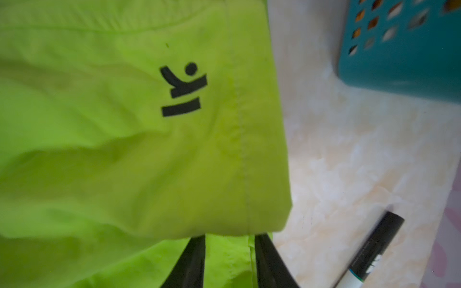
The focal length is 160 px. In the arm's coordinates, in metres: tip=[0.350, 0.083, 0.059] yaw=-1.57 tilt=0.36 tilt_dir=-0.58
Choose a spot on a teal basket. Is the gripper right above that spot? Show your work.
Teal basket: pixel (401, 50)
Going straight down, the gripper lands at: (216, 198)
Offset right in the image ≈ 0.091 m
Offset up in the image ≈ 0.097 m
Image right, in the arm's axes = (cos(yaw), sin(yaw)) = (cos(-1.57), sin(-1.57)) = (0.001, -1.000)
Image up, in the arm's axes = (-sin(yaw), cos(yaw)) = (1.000, 0.001)
Move = offset right · image right + offset up · image up = 0.091 · (0.001, -1.000) + 0.097 · (1.000, 0.001) = (0.097, -0.091) m
Goal = tip + move = (0.350, 0.083) + (0.097, -0.091) = (0.447, -0.008) m
Distance to move = √(0.097² + (-0.091)²) = 0.133 m
Lined up (within 0.02 m)? 0.133 ≥ 0.02, so no
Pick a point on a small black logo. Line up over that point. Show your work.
Small black logo: pixel (185, 88)
Going straight down, the gripper lands at: (216, 198)
Offset right in the image ≈ -0.021 m
Offset up in the image ≈ 0.083 m
Image right, in the arm's axes = (cos(yaw), sin(yaw)) = (cos(-1.57), sin(-1.57)) = (0.001, -1.000)
Image up, in the arm's axes = (-sin(yaw), cos(yaw)) = (1.000, 0.001)
Move = offset right · image right + offset up · image up = -0.021 · (0.001, -1.000) + 0.083 · (1.000, 0.001) = (0.083, 0.021) m
Goal = tip + move = (0.350, 0.083) + (0.083, 0.021) = (0.433, 0.104) m
Distance to move = √(0.083² + 0.021²) = 0.086 m
Lined up before moving (within 0.02 m)? 0.086 ≥ 0.02, so no
